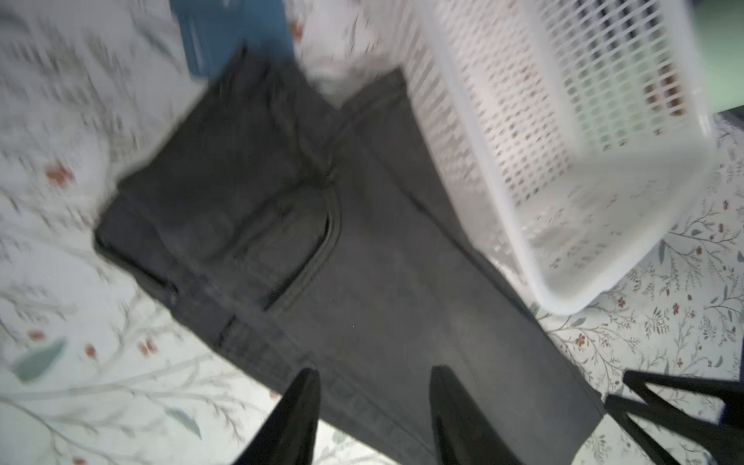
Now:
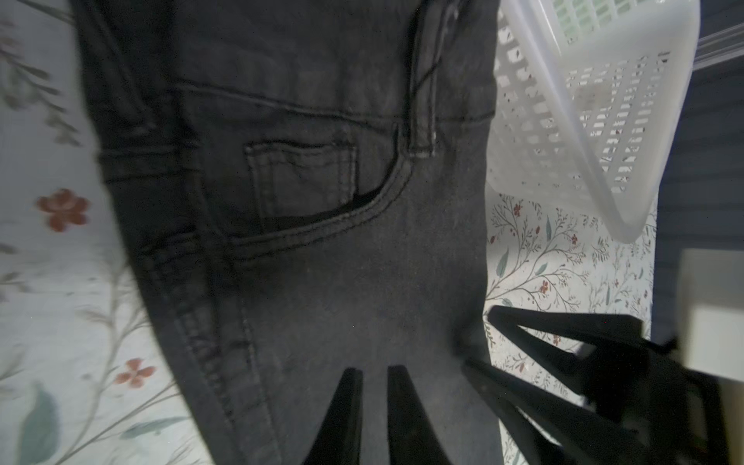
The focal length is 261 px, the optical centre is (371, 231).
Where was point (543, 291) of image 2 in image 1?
[579, 343]
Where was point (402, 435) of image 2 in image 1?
on the gripper
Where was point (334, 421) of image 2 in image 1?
on the gripper
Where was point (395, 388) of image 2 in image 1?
on the gripper
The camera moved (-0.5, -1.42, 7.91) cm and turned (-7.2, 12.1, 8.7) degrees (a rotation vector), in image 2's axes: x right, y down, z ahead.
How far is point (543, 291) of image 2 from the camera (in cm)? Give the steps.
Same point in image 1: (579, 343)
Lens distortion: small
With the camera's turn undone = (579, 343) rotated by (7.2, -12.1, -8.7) degrees = (505, 271)
Parallax in x = 505 - 543 = -38 px
Pixels from centre = 505 - 371 = 134 px
Depth = (focal length × move right - pixels from centre × move ahead) / parallax = (261 × (-0.5) - 134 × 7.91) / (-38) = (-130.5 - 1059.94) / (-38) = -1190.44 / (-38) = 31.3 cm
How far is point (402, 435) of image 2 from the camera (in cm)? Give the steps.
Same point in image 1: it moves with the camera, so can't triangulate
Estimated depth ≈ 6.2 cm
